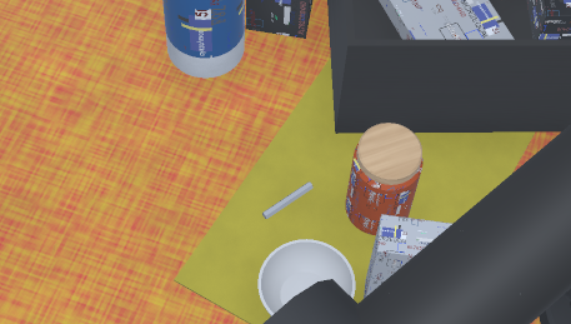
How far from the camera would you say the jar at (382, 175) is? Answer: It's 1.11 meters away.
Estimate depth: the surface at (224, 23). Answer: The camera is 1.23 meters from the surface at (224, 23).
Tell me how far into the scene the surface at (292, 13) sits, measured from the camera. Answer: The surface at (292, 13) sits about 1.30 meters away.
How far does the jar at (382, 175) sit from the surface at (467, 134)? Answer: About 0.21 meters.
How far into the scene is the surface at (467, 134), counting from the camera? Answer: Depth: 1.28 meters.
What distance is the surface at (407, 24) from the camera at? Answer: About 1.31 meters.
Looking at this photo, what's the depth of the surface at (256, 322)? Answer: Close to 1.17 meters.
Please report the distance between the lens and the surface at (427, 150). Answer: Looks like 1.27 meters.
